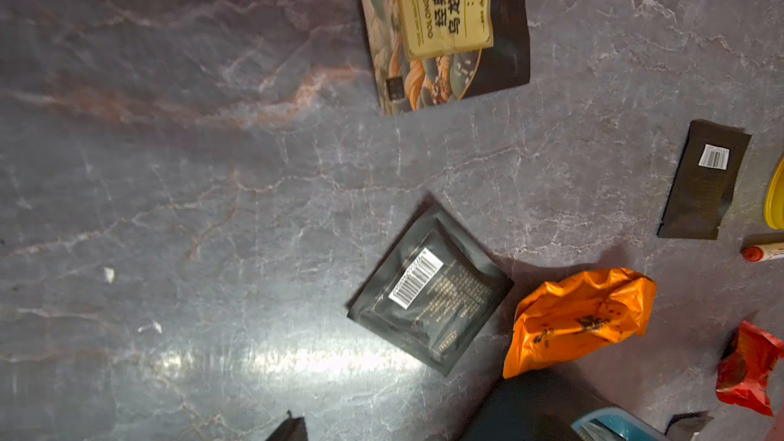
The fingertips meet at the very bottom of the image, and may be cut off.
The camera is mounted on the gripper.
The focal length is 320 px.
How far must I translate sideways so my jaws align with the large black packet near (x=436, y=288)? I need it in millimeters. Number only. Use signs: + is right. 10
Along the approach direction, how far must the gripper still advance to reach the large black packet near (x=436, y=288)? I need it in millimeters. Number only. 110
